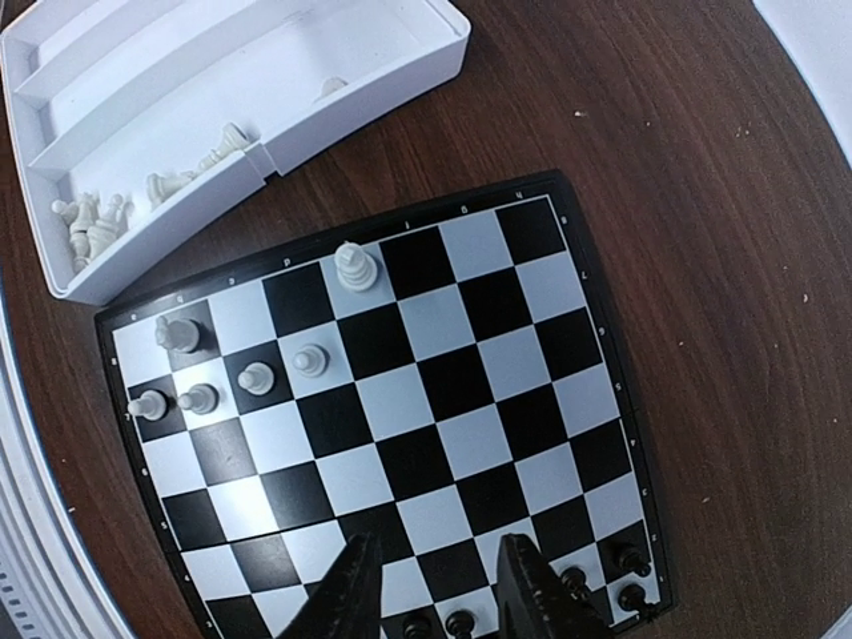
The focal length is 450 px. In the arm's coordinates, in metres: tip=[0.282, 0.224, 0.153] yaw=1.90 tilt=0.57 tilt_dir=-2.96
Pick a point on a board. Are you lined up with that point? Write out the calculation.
Board: pixel (469, 418)
Where the gripper would land: (416, 465)
Offset right in the picture ≈ 0.027 m
Offset up in the picture ≈ 0.023 m
Picture right, in the arm's axes = (cos(yaw), sin(yaw)) = (cos(1.90), sin(1.90)) = (-0.323, 0.946)
Picture up, in the arm's axes = (-sin(yaw), cos(yaw)) = (-0.946, -0.323)
Move = offset right × picture right + offset up × picture up = 0.027 × (-0.323, 0.946) + 0.023 × (-0.946, -0.323) = (-0.030, 0.018) m
Target = tip + move = (0.282, 0.224) + (-0.030, 0.018) = (0.252, 0.242) m
Length of the move = √((-0.030)² + 0.018²) = 0.035 m
Lined up (within 0.02 m)? 0.035 ≥ 0.02, so no
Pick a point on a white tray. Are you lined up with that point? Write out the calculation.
White tray: pixel (123, 89)
Where the gripper would land: (416, 465)
Offset right in the picture ≈ -0.179 m
Offset up in the picture ≈ 0.211 m
Picture right, in the arm's axes = (cos(yaw), sin(yaw)) = (cos(1.90), sin(1.90)) = (-0.323, 0.946)
Picture up, in the arm's axes = (-sin(yaw), cos(yaw)) = (-0.946, -0.323)
Move = offset right × picture right + offset up × picture up = -0.179 × (-0.323, 0.946) + 0.211 × (-0.946, -0.323) = (-0.142, -0.237) m
Target = tip + move = (0.282, 0.224) + (-0.142, -0.237) = (0.140, -0.013) m
Length of the move = √((-0.142)² + (-0.237)²) = 0.276 m
Lined up (within 0.02 m)? 0.276 ≥ 0.02, so no
